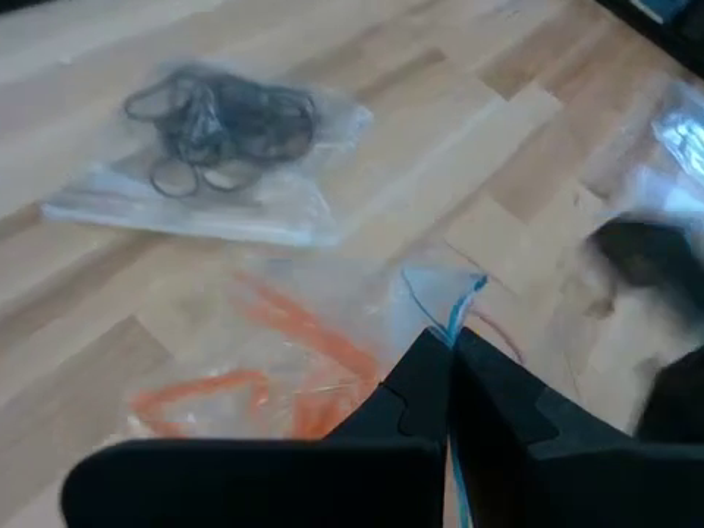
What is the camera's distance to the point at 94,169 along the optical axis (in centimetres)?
29.6

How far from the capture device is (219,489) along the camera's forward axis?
0.035 meters

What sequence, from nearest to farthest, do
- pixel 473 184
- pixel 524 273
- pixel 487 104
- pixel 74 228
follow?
pixel 74 228 < pixel 524 273 < pixel 473 184 < pixel 487 104

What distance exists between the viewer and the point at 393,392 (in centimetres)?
7.1

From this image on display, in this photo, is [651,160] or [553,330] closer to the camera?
[553,330]

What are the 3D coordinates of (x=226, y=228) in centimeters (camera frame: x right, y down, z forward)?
(-7.5, -2.2, 29.3)

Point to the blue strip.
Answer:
(462, 299)

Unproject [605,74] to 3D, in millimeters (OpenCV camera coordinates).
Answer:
(269, -203, 484)

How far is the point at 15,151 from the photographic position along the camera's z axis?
0.292 metres

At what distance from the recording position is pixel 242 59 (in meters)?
0.373

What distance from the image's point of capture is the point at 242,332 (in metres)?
0.268

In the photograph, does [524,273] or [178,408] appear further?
[524,273]

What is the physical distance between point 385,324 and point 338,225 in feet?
0.245

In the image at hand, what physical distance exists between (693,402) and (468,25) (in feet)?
1.396

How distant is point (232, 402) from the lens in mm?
249

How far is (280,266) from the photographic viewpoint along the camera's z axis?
0.962 feet

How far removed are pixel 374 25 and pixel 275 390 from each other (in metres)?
0.340

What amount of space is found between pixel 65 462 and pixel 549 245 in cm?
32.4
